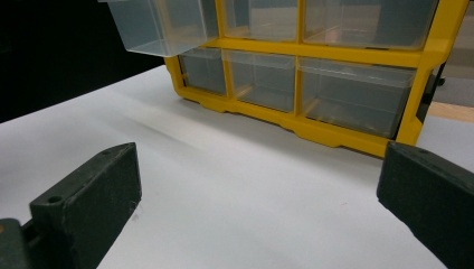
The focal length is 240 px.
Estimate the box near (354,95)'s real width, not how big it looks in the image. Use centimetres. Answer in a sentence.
To fit around the box near (354,95), the fingers should spread 11.1cm.
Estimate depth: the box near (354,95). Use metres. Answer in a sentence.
The range from the camera to the box near (354,95) is 0.271m.
